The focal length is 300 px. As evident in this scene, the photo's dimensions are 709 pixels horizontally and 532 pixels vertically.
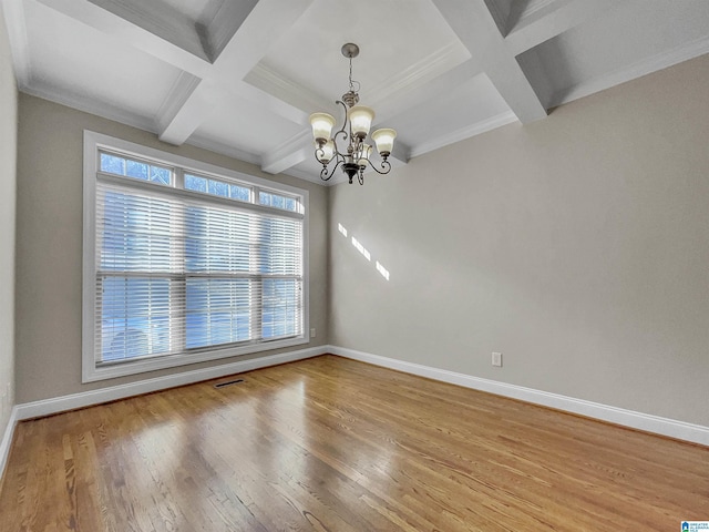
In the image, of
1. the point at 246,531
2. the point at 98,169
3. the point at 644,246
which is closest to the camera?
the point at 246,531

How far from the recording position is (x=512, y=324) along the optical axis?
9.86 ft

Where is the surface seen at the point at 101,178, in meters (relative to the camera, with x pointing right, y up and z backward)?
(-2.46, 0.85, -2.92)

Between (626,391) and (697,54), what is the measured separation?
254cm

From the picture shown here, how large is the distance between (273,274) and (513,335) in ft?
10.3

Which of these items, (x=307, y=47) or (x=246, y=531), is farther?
(x=307, y=47)

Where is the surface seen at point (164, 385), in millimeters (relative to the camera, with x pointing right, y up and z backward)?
(-2058, -1290, -3256)

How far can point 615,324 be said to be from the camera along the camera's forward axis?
2.46 metres

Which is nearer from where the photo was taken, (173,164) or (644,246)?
(644,246)

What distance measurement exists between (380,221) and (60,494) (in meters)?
3.77

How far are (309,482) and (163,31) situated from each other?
291 centimetres

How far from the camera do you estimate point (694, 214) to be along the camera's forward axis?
7.12 ft

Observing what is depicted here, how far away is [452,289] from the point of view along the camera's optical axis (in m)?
3.46

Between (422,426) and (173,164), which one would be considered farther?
(173,164)

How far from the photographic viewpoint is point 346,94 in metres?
2.51

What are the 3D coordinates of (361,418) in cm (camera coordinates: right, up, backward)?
(6, -129, -255)

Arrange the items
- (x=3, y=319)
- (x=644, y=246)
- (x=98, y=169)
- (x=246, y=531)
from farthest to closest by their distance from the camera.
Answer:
(x=98, y=169) → (x=644, y=246) → (x=3, y=319) → (x=246, y=531)

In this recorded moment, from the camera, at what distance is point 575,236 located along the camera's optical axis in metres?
2.66

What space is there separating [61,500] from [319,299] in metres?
3.53

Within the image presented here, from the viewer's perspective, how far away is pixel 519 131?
300cm

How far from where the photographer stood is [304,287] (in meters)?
4.72

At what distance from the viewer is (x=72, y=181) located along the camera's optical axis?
2.77m

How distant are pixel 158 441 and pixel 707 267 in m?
4.10
